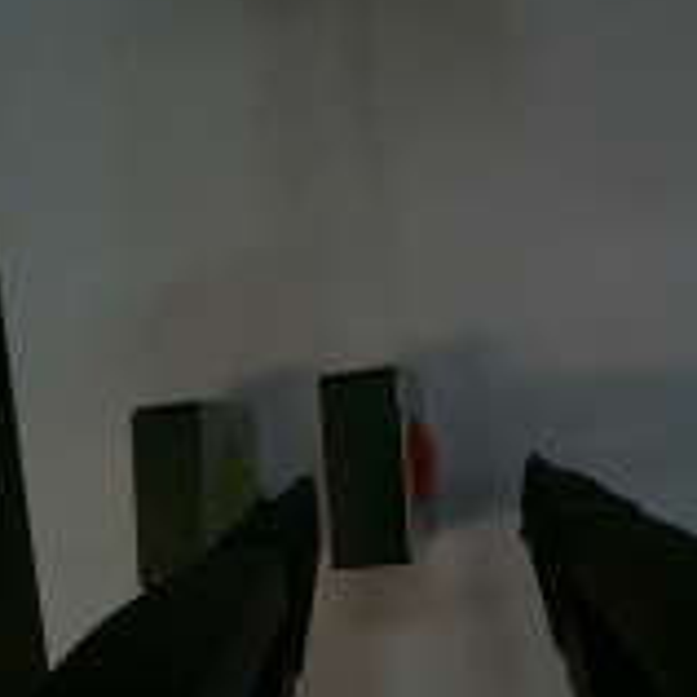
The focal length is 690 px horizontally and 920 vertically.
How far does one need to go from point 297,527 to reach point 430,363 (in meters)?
0.087

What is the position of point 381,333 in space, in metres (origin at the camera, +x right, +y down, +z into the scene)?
(0.010, -0.003, 0.209)

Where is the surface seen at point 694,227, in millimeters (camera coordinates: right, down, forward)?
(96, -25, 188)

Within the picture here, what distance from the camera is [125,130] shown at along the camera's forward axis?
237mm

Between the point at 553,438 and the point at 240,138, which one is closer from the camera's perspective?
the point at 553,438

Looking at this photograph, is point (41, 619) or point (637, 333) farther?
point (41, 619)

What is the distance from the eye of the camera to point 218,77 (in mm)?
229

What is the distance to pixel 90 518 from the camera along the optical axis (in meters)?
0.231

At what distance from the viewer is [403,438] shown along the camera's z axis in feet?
0.583

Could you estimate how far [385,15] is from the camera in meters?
0.216

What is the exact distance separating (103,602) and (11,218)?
10.4 cm

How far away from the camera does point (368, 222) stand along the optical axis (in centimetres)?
21.3

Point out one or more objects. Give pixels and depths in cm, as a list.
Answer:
- white cutting board (487, 125): 20.6 cm

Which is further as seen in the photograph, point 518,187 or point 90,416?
point 90,416

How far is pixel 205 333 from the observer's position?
8.83 inches

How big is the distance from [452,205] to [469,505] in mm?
67

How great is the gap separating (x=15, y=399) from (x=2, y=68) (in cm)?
8.6

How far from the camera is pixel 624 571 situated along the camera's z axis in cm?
9.3
